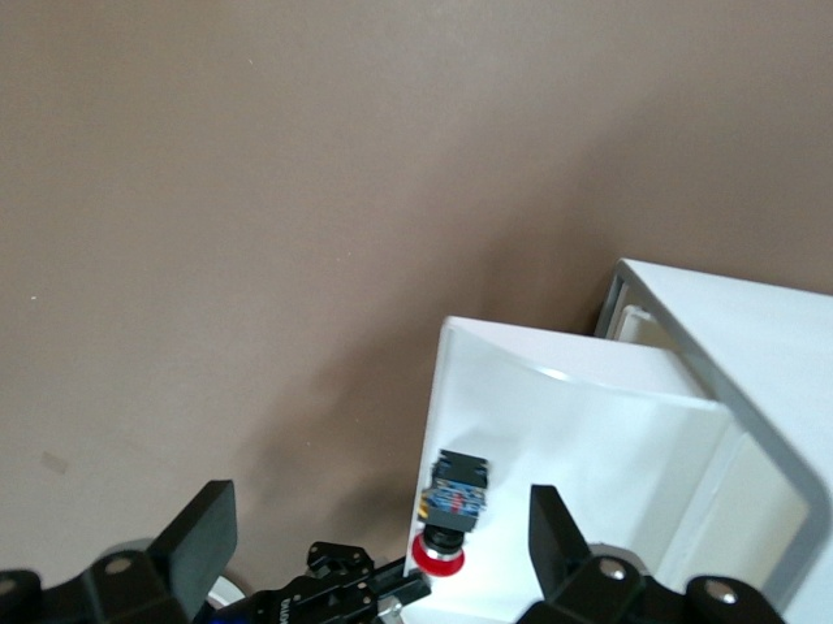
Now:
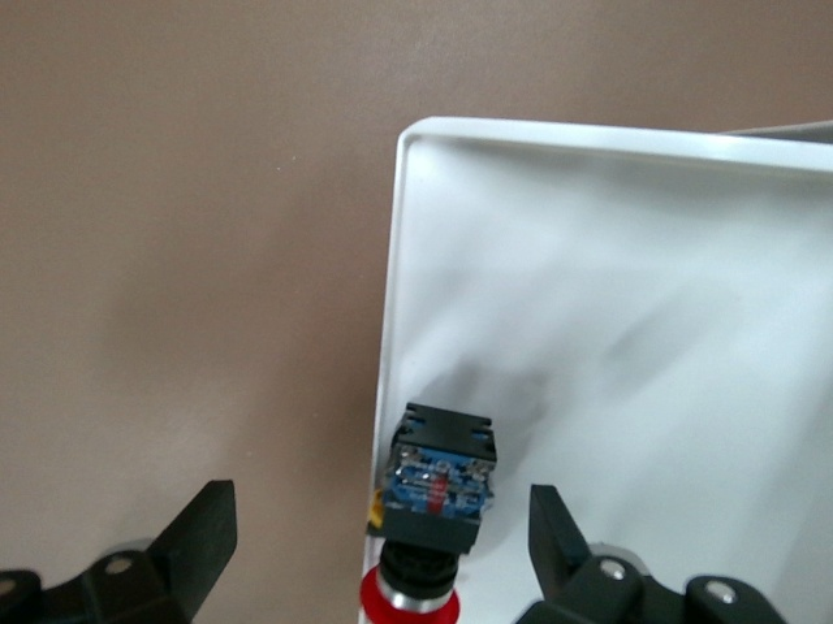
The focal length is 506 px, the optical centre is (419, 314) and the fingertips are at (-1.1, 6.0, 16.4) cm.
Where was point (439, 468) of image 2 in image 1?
[457, 491]
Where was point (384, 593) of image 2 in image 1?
[423, 548]
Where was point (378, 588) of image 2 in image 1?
[420, 545]
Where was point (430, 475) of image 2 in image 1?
[452, 493]
